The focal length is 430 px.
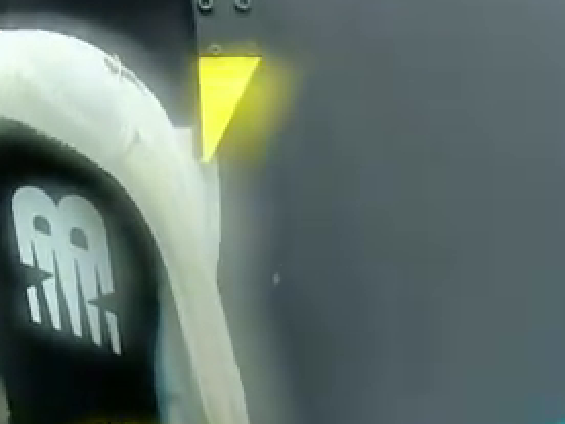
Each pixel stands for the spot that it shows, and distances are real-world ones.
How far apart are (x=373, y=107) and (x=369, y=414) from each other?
134 mm

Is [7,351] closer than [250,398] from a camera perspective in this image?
Yes

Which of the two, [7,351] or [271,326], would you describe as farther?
[271,326]

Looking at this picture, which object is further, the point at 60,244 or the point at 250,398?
the point at 250,398

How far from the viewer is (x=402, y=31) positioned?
0.614 feet

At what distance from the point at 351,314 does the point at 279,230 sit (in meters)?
0.048

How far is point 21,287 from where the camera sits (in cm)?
11.5

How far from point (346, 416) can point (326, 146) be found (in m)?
0.117

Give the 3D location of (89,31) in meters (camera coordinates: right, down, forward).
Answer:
(-0.074, -0.079, 0.158)

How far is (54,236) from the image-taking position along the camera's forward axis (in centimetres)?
11.8

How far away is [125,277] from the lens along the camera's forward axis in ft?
0.425

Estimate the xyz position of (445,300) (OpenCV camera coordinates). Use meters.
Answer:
(0.079, 0.037, 0.192)

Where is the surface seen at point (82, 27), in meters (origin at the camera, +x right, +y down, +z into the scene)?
(-0.077, -0.081, 0.157)

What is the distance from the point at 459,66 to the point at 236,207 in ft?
0.436

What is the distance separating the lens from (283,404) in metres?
0.175

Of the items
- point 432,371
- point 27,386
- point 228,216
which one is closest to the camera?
point 27,386

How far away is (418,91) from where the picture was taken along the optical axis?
0.188 metres

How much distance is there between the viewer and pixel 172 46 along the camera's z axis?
0.165 metres

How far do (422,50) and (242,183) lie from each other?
0.362 feet

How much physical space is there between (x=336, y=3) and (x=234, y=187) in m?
0.098

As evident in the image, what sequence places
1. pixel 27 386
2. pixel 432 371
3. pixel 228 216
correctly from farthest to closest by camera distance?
pixel 432 371, pixel 228 216, pixel 27 386

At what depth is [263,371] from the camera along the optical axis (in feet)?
0.568

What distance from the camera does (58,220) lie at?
119 millimetres
